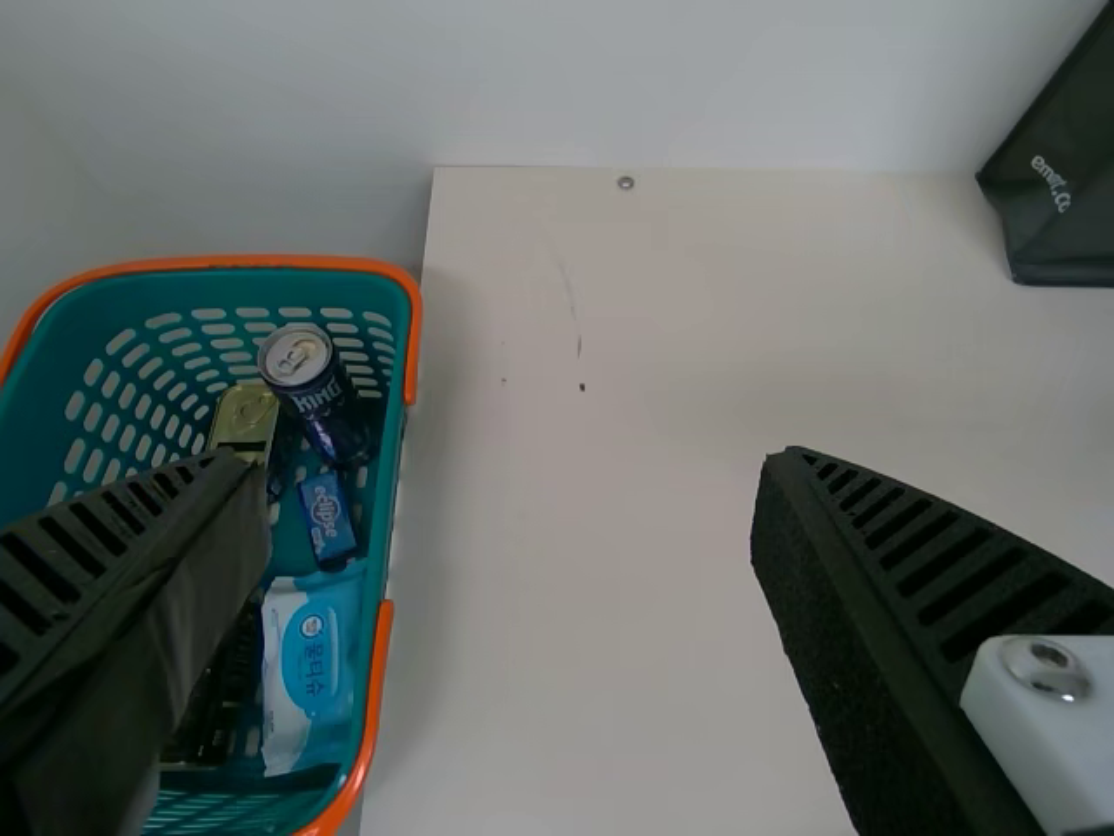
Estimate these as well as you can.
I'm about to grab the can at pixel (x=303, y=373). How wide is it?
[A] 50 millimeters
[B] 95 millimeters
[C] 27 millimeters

[A] 50 millimeters

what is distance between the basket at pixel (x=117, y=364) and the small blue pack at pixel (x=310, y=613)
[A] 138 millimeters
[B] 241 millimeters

[B] 241 millimeters

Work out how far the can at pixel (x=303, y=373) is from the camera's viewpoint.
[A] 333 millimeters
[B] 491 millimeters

[B] 491 millimeters

